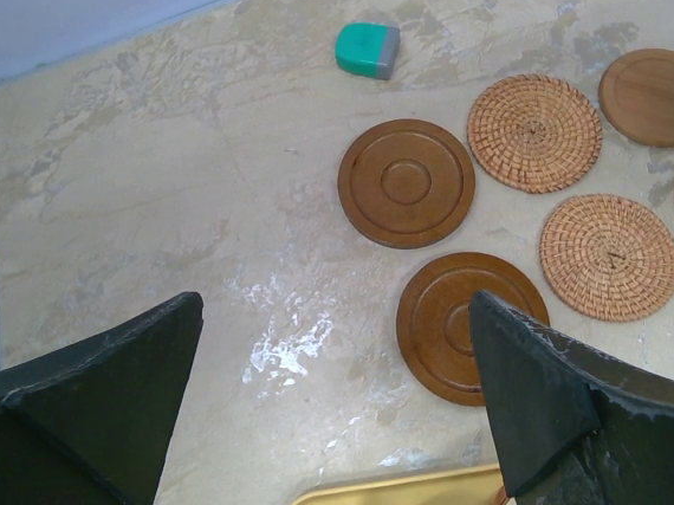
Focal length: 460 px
<question>Please tell me the depth of the yellow tray as seen from the camera.
[a] 0.86 m
[b] 0.30 m
[c] 0.51 m
[d] 1.44 m</question>
<answer>b</answer>
<question>Please tell me the depth of the woven coaster at (533, 127) as seen from the camera.
[a] 0.20 m
[b] 0.70 m
[c] 0.11 m
[d] 0.38 m</question>
<answer>d</answer>
<question>How wide is the woven coaster at (533, 127), for grasping purposes?
[a] 0.06 m
[b] 0.04 m
[c] 0.11 m
[d] 0.02 m</question>
<answer>c</answer>
